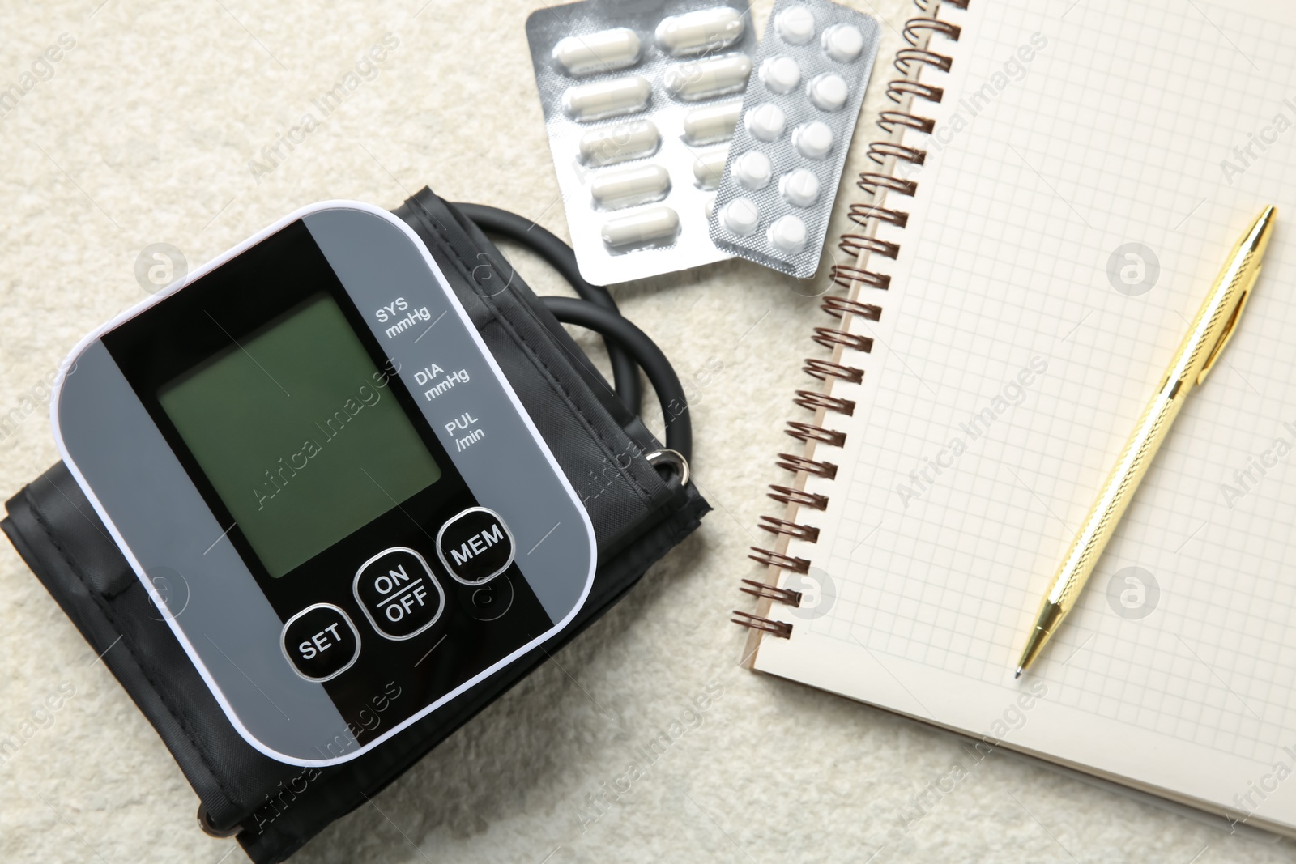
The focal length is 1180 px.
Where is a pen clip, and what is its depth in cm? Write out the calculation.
Location: (1229, 326)
Edge pixels: (1198, 385), (1261, 266)
Size in pixels = √((1261 − 1198)² + (385 − 266)²) = 135 px
True size ≈ 3.6 cm
Depth = focal length × true size / size in pixels = 1180 × 3.6 / 135 = 31.5 cm
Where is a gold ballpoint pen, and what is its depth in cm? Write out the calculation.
Location: (1155, 427)
Edge pixels: (1015, 676), (1276, 210)
Size in pixels = √((1276 − 1015)² + (676 − 210)²) = 534 px
True size ≈ 13.9 cm
Depth = focal length × true size / size in pixels = 1180 × 13.9 / 534 = 30.7 cm
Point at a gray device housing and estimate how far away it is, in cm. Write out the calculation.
Location: (226, 578)
Edge pixels: (144, 582), (509, 388)
Size in pixels = √((509 − 144)² + (582 − 388)²) = 413 px
True size ≈ 9.6 cm
Depth = focal length × true size / size in pixels = 1180 × 9.6 / 413 = 27.4 cm
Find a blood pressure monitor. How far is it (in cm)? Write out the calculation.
Location: (324, 482)
Edge pixels: (192, 276), (460, 692)
Size in pixels = √((460 − 192)² + (692 − 276)²) = 495 px
True size ≈ 11.5 cm
Depth = focal length × true size / size in pixels = 1180 × 11.5 / 495 = 27.4 cm
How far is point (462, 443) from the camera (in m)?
0.28
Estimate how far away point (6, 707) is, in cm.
32.3
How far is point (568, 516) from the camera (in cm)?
28.0
